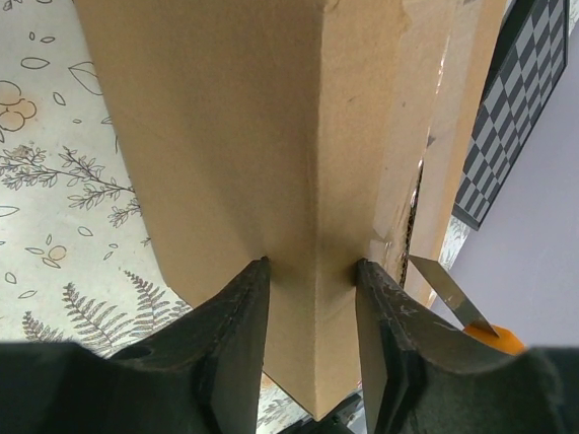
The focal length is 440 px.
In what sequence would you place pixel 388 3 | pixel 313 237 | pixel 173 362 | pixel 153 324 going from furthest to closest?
pixel 153 324 → pixel 313 237 → pixel 388 3 → pixel 173 362

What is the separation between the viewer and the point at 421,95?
0.12 m

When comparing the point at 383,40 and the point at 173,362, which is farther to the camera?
the point at 383,40

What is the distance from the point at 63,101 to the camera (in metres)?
0.17

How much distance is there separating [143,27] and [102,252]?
0.406 feet

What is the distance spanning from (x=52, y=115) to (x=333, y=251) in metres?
0.12

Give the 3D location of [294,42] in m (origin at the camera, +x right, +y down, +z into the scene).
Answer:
(0.001, -0.035, 0.086)

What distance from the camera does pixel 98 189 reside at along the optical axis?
199 mm

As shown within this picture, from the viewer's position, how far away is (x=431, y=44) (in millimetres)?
109

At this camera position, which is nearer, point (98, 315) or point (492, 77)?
point (98, 315)

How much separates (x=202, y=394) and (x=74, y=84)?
0.15m

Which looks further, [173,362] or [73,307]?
[73,307]

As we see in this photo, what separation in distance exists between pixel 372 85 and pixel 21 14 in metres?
0.12

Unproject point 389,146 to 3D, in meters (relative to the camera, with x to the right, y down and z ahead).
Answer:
(0.028, -0.019, 0.118)

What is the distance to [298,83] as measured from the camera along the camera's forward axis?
0.299 ft

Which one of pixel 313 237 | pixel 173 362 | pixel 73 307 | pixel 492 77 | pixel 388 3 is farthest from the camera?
pixel 492 77

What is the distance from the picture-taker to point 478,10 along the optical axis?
4.72 inches

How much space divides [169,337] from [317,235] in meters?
0.05

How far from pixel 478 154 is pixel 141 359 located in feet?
1.77

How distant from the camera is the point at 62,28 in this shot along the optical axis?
0.523ft

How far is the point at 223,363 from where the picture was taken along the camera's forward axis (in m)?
0.08

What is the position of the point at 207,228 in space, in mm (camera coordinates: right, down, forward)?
(-30, 4, 166)

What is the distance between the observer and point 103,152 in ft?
0.63
